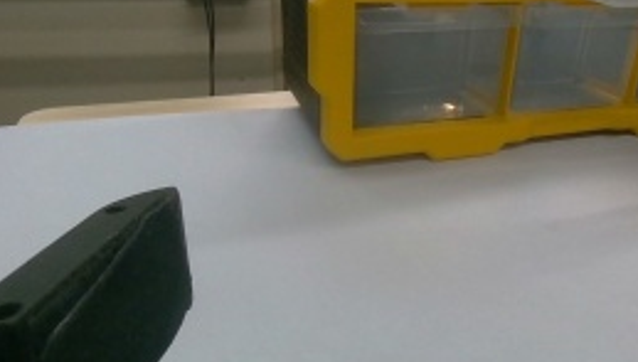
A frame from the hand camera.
Query: How far off is the surface at <48, 16> from whoever took this picture? Tell me briefly.
Result: The depth is 71.1 inches.
Query: the depth at the surface at <200, 151>? Tell me briefly.
Result: 15.2 inches or so.
Query: how far is it the surface at <23, 144> to the surface at <84, 48>
Tell me briefly.
Result: Roughly 64.1 inches in a straight line.
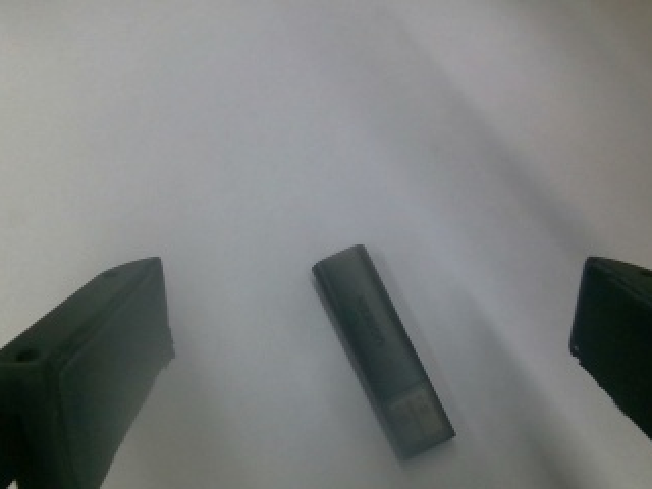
Query: How far off is the surface at <198, 282> from whoever took this picture? Tell me briefly.
Result: The depth is 5.9 inches.
Query: the depth at the surface at <644, 58>? Tell me briefly.
Result: 6.5 inches or so.
Query: how far is it the surface at <60, 180> to the surface at <598, 221>
Tell me briefly.
Result: Roughly 7.7 inches in a straight line.
